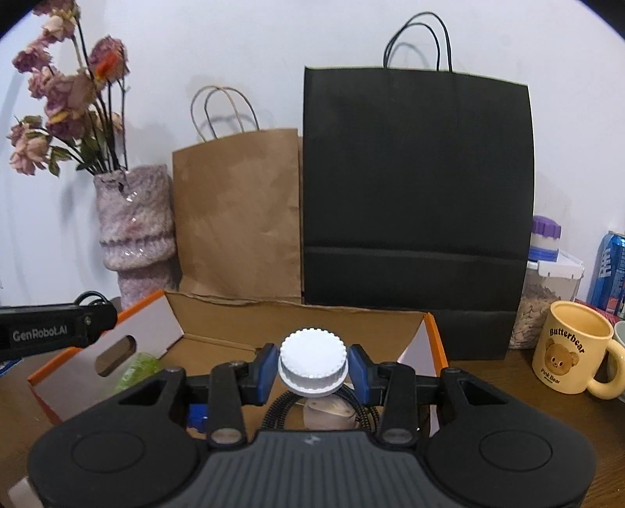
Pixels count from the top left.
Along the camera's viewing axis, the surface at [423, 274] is twelve inches out.
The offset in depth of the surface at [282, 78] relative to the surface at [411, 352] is three inches.
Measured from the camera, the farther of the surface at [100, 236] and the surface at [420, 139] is the surface at [100, 236].
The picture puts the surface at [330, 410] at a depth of eight inches.
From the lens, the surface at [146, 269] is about fifteen inches away.
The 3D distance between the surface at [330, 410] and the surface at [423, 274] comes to seven inches.
